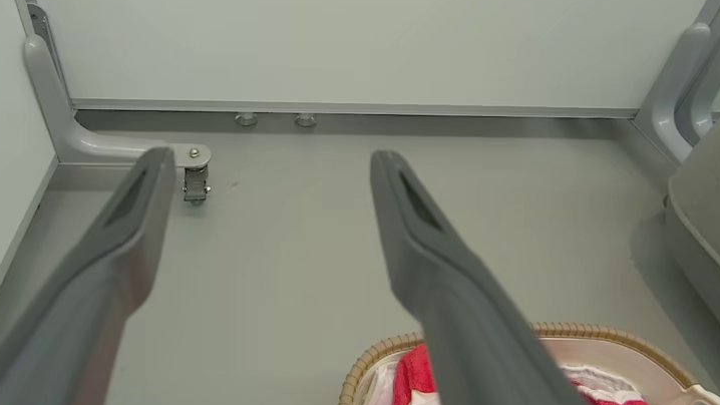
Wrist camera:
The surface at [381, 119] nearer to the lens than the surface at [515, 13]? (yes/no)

no

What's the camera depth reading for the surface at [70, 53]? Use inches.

22.7 in from the camera.

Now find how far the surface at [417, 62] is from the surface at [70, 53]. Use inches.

Roughly 18.7 in.

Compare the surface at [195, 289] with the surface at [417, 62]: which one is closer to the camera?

The nearer one is the surface at [195, 289].

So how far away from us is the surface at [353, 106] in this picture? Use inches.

The depth is 29.0 in.

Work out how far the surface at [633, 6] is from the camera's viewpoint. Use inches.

It's 27.6 in away.

